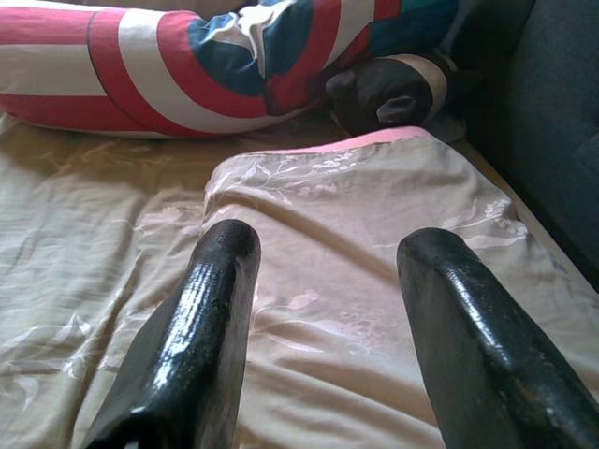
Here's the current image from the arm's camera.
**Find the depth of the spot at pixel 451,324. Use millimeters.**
It's roughly 73 mm from the lens.

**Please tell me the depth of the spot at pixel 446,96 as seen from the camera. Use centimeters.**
Its depth is about 68.0 cm.

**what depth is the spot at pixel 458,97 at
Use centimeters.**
Estimated at 73.9 cm.

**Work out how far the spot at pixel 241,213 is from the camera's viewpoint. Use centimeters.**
Looks like 45.9 cm.

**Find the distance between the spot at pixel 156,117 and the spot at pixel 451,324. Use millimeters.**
Close to 658 mm.

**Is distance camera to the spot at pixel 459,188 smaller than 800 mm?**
Yes.

